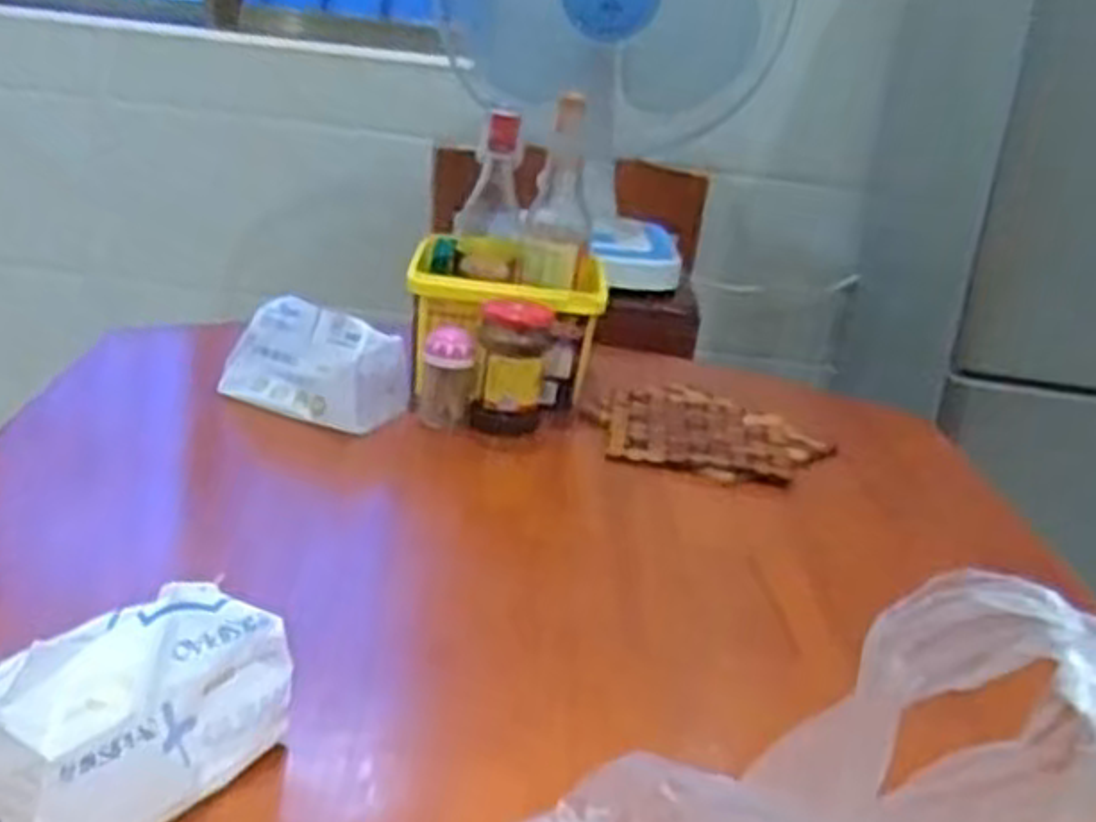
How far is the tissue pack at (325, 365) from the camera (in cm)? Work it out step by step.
Edges: (234, 345), (409, 403)
Physical size ≈ 16.6 cm
Size in pixels = √((409 - 234)² + (403 - 345)²) = 184 px
Focal length ≈ 1200 px
Depth = focal length × physical size / size in pixels = 1200 × 16.6 / 184 = 108.3 cm
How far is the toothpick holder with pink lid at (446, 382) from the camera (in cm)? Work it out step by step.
Edges: (452, 324), (442, 428)
Physical size ≈ 9.6 cm
Size in pixels = √((452 - 442)² + (428 - 324)²) = 104 px
Depth = focal length × physical size / size in pixels = 1200 × 9.6 / 104 = 110.8 cm
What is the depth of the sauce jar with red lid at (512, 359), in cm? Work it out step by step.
Edges: (519, 300), (499, 434)
Physical size ≈ 12.5 cm
Size in pixels = √((519 - 499)² + (434 - 300)²) = 135 px
Depth = focal length × physical size / size in pixels = 1200 × 12.5 / 135 = 111.1 cm
